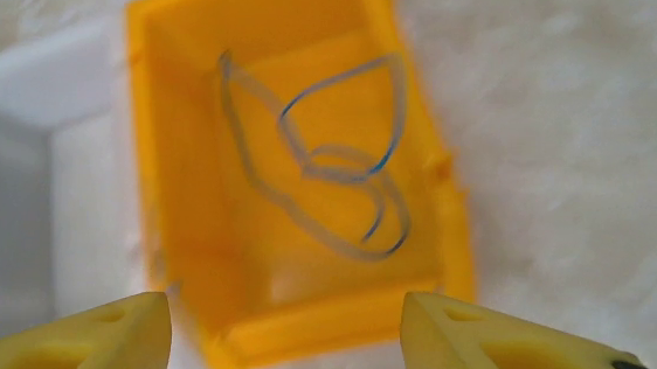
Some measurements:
I need to move sideways to line up with the orange bin near <177, 207>, and the move is 4.6 cm to the left.
